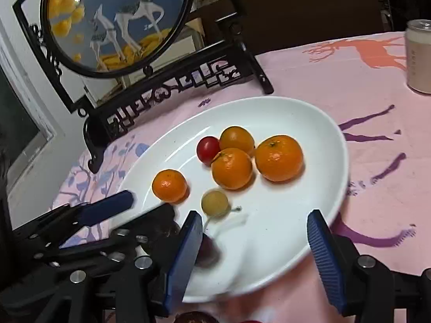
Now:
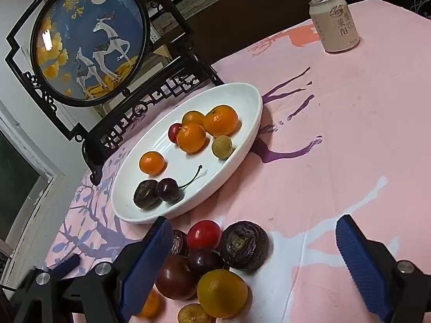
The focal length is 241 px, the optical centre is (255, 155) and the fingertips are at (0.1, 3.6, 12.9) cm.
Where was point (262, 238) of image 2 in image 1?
out of view
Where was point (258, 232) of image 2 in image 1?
out of view
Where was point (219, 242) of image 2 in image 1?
out of view
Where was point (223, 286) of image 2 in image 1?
out of view
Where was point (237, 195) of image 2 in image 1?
[299, 283]
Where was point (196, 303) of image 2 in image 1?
out of view
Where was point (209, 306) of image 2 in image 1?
out of view
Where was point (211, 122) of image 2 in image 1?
[266, 158]
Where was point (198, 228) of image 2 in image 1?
out of view
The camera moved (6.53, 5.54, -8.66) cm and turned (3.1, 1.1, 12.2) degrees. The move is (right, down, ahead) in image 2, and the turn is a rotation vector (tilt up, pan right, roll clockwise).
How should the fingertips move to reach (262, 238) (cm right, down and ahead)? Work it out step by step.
In image 1: out of view, so can't triangulate
Depth: about 17.3 cm
Right of the camera: about 0.5 cm
Down from the camera: about 6.3 cm
Offset = (right, down, depth) - fingertips = (0.5, 6.3, 17.3) - (0.1, 3.6, 12.9) = (0.4, 2.7, 4.4) cm
Between the fingers? no
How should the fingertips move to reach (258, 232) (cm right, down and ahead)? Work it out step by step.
In image 1: out of view, so can't triangulate
Depth: about 17.7 cm
Right of the camera: about 0.2 cm
Down from the camera: about 5.9 cm
Offset = (right, down, depth) - fingertips = (0.2, 5.9, 17.7) - (0.1, 3.6, 12.9) = (0.1, 2.3, 4.8) cm
Between the fingers? no
